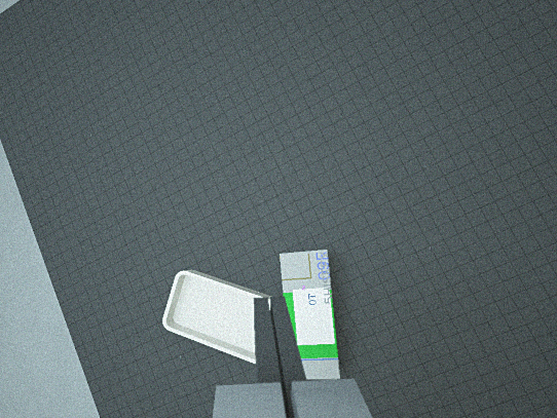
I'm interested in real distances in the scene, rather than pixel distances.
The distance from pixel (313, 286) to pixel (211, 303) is 10.9 cm.
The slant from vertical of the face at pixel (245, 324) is 90 deg.
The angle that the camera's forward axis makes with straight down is 11 deg.
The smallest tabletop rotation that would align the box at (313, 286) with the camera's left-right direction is 85 deg.
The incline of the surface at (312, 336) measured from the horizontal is 0 deg.
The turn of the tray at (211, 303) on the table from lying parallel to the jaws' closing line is 19 deg.
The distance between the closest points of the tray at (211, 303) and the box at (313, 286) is 0.4 cm.
